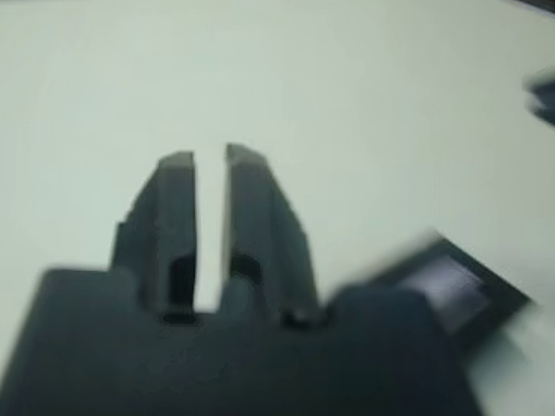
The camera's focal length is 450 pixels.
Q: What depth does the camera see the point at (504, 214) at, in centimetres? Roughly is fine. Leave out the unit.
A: 28
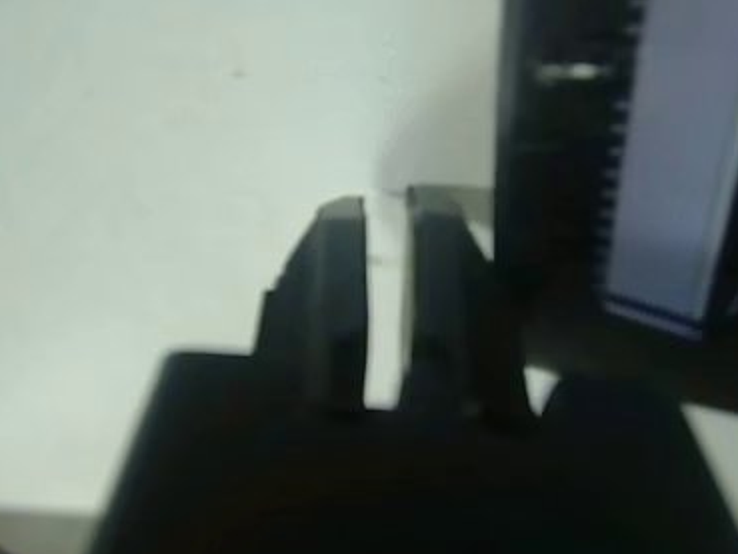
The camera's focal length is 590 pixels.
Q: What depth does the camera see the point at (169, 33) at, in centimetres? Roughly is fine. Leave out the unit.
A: 12
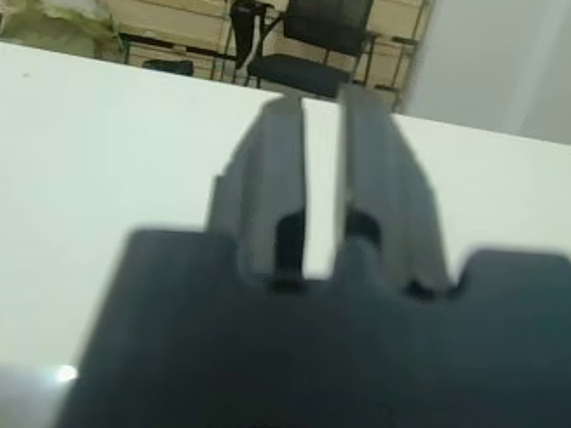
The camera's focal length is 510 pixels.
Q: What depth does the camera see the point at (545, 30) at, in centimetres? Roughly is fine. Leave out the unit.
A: 221
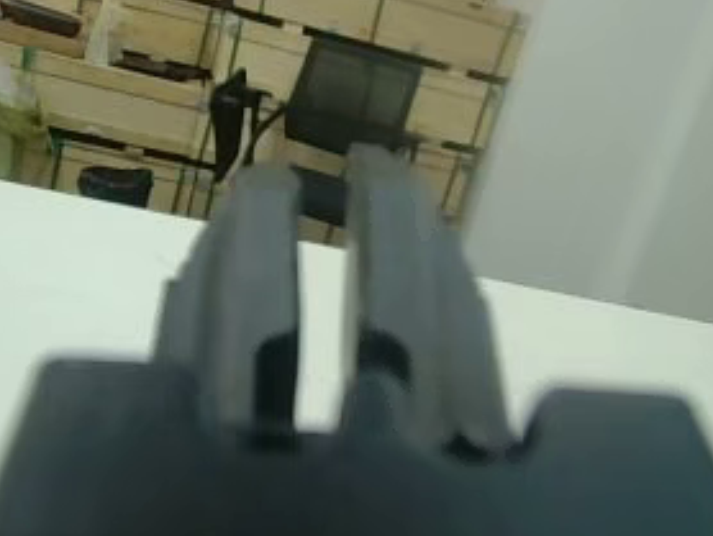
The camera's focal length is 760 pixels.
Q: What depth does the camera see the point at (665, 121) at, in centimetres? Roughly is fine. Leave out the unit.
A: 242
